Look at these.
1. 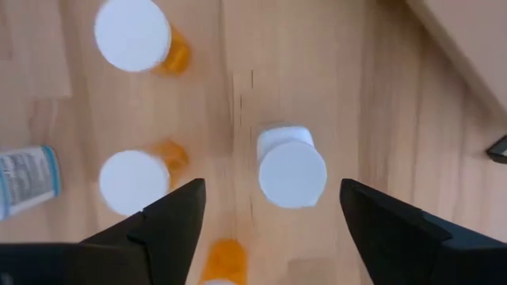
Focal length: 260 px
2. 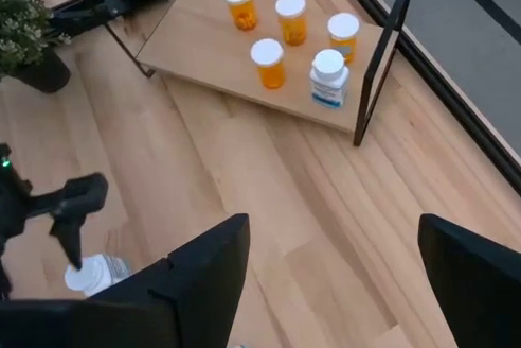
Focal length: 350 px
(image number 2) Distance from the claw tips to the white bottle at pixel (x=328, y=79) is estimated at 37.2 cm.
